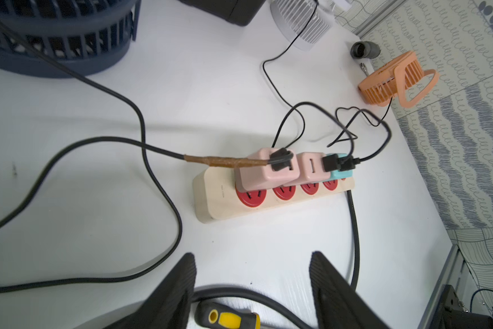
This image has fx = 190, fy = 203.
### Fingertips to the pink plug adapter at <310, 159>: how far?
10.8 centimeters

